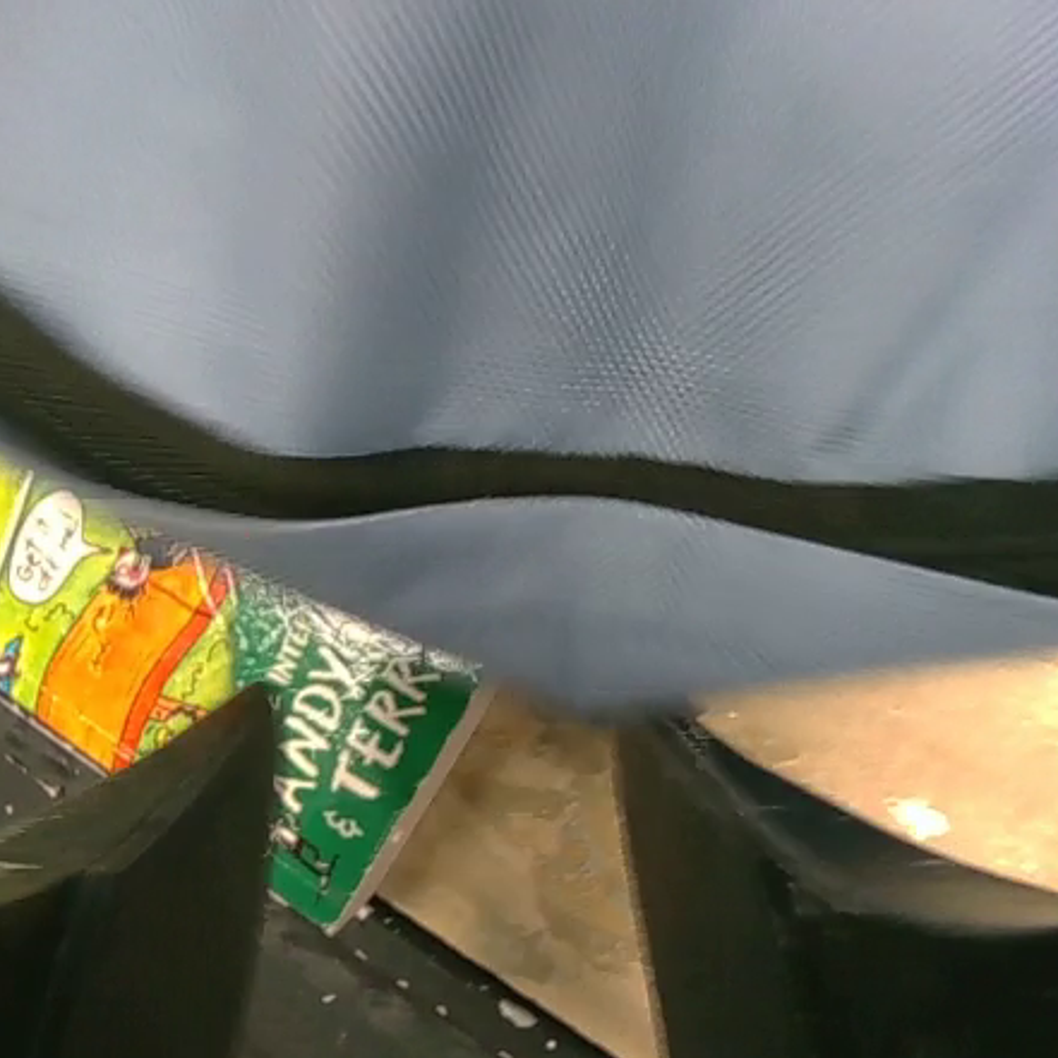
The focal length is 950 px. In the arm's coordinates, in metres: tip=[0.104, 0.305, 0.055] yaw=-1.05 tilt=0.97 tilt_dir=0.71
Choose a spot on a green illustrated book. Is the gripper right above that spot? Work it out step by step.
Green illustrated book: at (32, 579)
Where the gripper would land: (478, 698)
Gap right in the image ≈ -0.093 m
Gap up in the image ≈ 0.023 m
Image right, in the arm's axes = (cos(yaw), sin(yaw)) = (cos(-1.05), sin(-1.05)) = (0.498, -0.867)
Image up, in the arm's axes = (-sin(yaw), cos(yaw)) = (0.867, 0.498)
Move = gap right * image right + gap up * image up = -0.093 * (0.498, -0.867) + 0.023 * (0.867, 0.498) = (-0.026, 0.092) m
Goal = tip + move = (0.104, 0.305) + (-0.026, 0.092) = (0.078, 0.397) m
Length of the move = sqrt((-0.026)^2 + 0.092^2) = 0.096 m
Lined up (within 0.02 m)? 0.096 >= 0.02, so no
